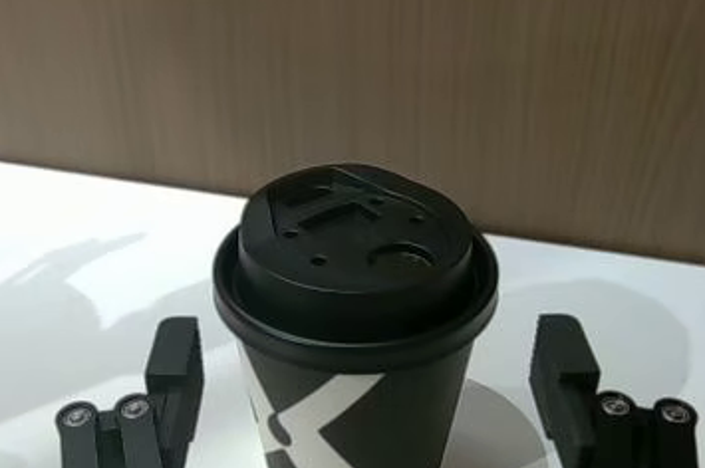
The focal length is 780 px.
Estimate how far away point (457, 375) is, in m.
0.242
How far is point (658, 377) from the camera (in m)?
0.337
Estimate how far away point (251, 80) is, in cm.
43.6
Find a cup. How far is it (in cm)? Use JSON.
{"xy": [356, 280], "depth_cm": 22.0}
